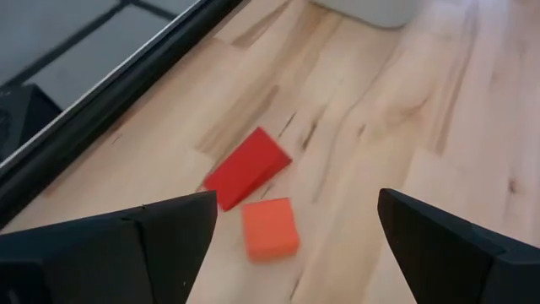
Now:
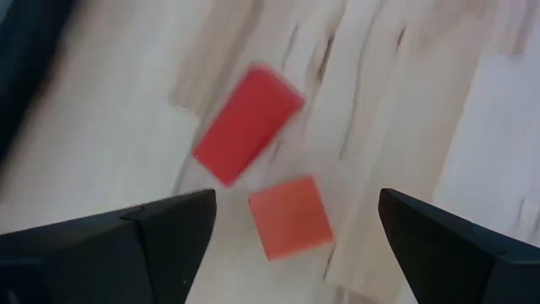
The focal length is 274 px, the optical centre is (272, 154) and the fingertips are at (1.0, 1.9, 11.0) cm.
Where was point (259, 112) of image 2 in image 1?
[258, 157]
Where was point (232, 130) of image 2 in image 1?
[237, 168]
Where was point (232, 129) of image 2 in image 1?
[237, 167]
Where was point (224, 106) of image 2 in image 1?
[234, 152]
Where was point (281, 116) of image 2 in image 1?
[273, 162]
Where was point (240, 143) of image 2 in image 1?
[241, 178]
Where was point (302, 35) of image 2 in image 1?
[295, 120]
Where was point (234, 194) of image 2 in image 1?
[230, 216]
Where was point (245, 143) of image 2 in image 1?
[245, 178]
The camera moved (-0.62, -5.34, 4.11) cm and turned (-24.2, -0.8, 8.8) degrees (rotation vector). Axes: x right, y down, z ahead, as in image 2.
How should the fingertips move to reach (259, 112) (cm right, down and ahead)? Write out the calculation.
Match in image 1: (258, 157)
Lens distortion: small
Without the rotation = (258, 157) rotated by (24.2, 0.8, -8.8) degrees = (252, 37)
Parallax in y = 37 − 112 = -75 px
Pixels from centre = 37 − 154 = -117 px
Depth = (focal length × move down − pixels from centre × move ahead) ÷ parallax = (274 × (-5.34) − (-117) × 4.11) ÷ (-75) = (-1463.16 − (-480.87)) ÷ (-75) = -982.29 ÷ (-75) = 13.1 cm
Right of the camera = (x − centre x) × depth ÷ focal length = (259 − 272) × 13.1 ÷ 274 = -0.6 cm
Down from the camera = (y − centre y) × depth ÷ focal length = (112 − 154) × 13.1 ÷ 274 = -2.0 cm
Offset = (right, down, depth) − fingertips = (-0.6, -2.0, 13.1) − (1.0, 1.9, 11.0) = (-1.6, -3.9, 2.1) cm
Would the fingertips close on that exact spot? no
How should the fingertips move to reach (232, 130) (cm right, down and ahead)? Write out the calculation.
Match in image 1: (237, 168)
Lens distortion: small
Without the rotation = (237, 168) rotated by (24.2, 0.8, -8.8) degrees = (232, 53)
Parallax in y = 53 − 130 = -77 px
Pixels from centre = 53 − 154 = -101 px
Depth = (focal length × move down − pixels from centre × move ahead) ÷ parallax = (274 × (-5.34) − (-101) × 4.11) ÷ (-77) = (-1463.16 − (-415.11)) ÷ (-77) = -1048.05 ÷ (-77) = 13.6 cm
Right of the camera = (x − centre x) × depth ÷ focal length = (232 − 272) × 13.6 ÷ 274 = -2.0 cm
Down from the camera = (y − centre y) × depth ÷ focal length = (130 − 154) × 13.6 ÷ 274 = -1.2 cm
Offset = (right, down, depth) − fingertips = (-2.0, -1.2, 13.6) − (1.0, 1.9, 11.0) = (-3.0, -3.1, 2.6) cm
Would the fingertips close on that exact spot? no
